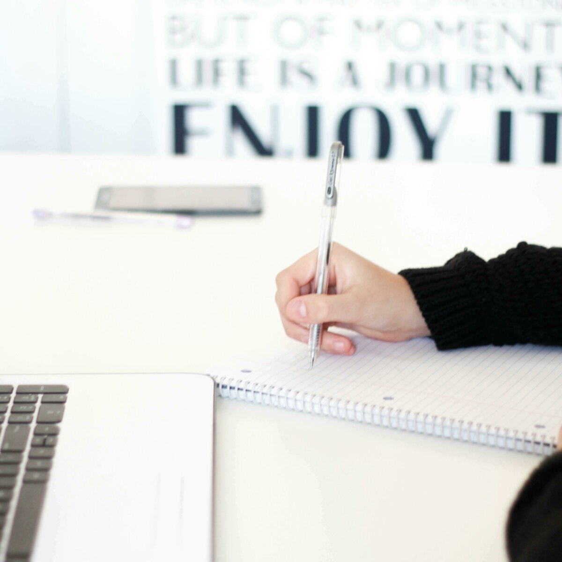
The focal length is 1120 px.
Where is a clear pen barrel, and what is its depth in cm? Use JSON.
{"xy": [322, 266], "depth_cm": 68.1}
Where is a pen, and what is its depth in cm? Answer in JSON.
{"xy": [325, 240], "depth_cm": 67.9}
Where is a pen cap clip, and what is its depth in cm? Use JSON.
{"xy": [333, 173], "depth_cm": 67.8}
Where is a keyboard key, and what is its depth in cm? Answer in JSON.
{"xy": [42, 388], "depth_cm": 60.7}
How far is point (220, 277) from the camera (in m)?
0.81
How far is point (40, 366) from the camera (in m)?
0.68
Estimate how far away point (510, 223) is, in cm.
94.8
